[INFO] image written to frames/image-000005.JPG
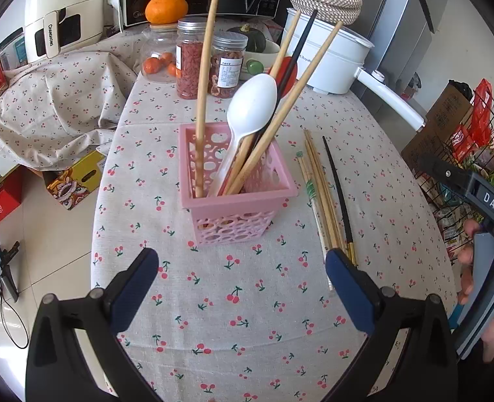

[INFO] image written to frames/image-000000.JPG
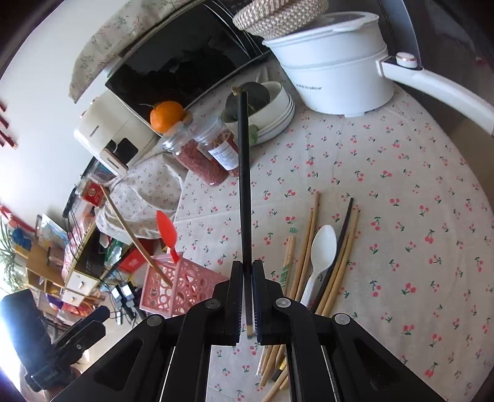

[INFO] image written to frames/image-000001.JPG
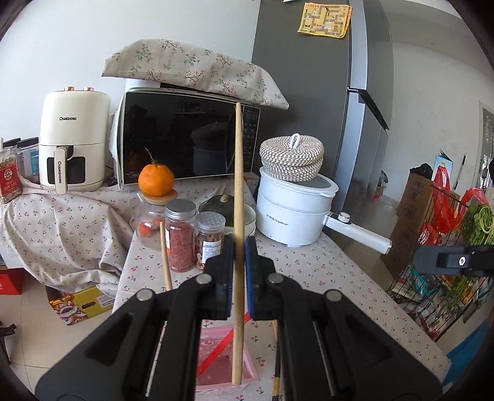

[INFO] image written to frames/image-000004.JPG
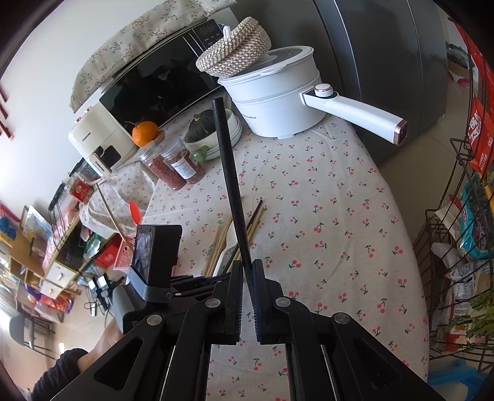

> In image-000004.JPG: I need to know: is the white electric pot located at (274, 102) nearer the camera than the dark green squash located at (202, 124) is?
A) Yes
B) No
A
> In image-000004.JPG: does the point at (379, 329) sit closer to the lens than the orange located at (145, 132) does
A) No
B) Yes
B
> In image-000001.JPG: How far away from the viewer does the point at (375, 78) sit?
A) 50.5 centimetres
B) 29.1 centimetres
A
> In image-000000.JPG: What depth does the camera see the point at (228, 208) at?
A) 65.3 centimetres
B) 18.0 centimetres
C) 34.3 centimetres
C
